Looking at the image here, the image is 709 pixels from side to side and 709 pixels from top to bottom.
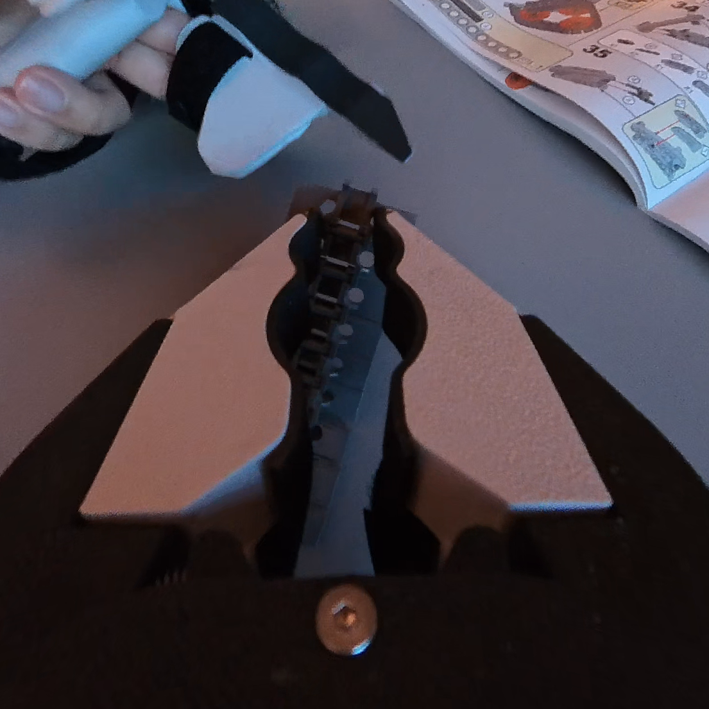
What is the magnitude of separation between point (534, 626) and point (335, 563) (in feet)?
0.388

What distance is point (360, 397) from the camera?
168 mm

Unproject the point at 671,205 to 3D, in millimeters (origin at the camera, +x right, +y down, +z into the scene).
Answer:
(132, -64, 206)

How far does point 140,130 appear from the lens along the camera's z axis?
0.739ft

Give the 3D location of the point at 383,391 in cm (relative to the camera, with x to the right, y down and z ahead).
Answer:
(1.0, 1.0, 18.4)

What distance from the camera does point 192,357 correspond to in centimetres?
8.8

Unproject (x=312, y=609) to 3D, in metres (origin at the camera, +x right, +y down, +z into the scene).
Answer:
(-0.004, 0.024, 0.057)

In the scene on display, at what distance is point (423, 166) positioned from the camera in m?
0.218

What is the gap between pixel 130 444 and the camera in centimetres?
7.5

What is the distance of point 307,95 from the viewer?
6.86 inches

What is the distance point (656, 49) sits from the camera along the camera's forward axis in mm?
215

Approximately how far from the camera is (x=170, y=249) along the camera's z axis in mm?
203

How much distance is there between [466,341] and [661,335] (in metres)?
0.137

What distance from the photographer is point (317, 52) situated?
0.558 feet
